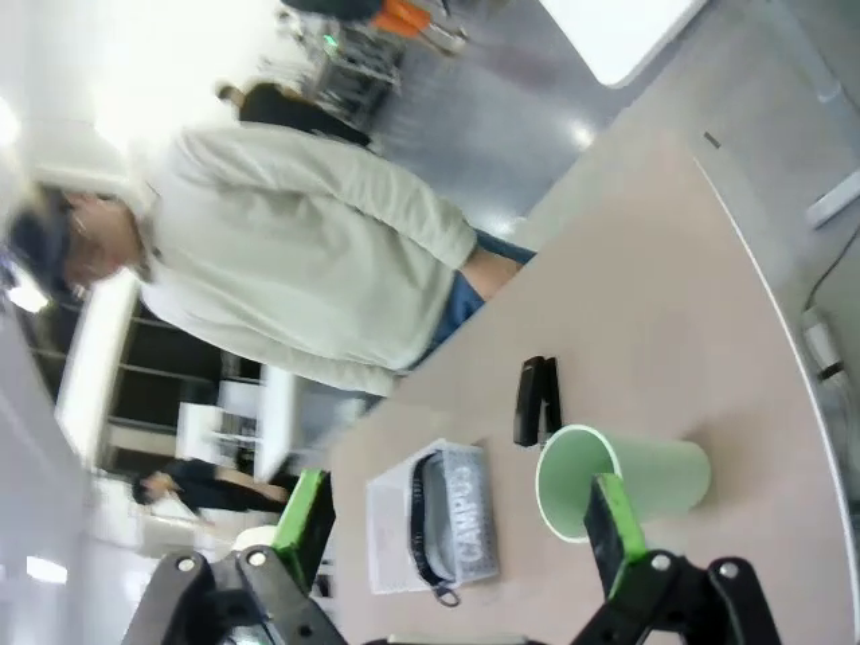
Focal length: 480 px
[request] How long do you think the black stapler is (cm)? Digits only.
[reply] 10.6
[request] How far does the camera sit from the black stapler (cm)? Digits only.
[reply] 57.3
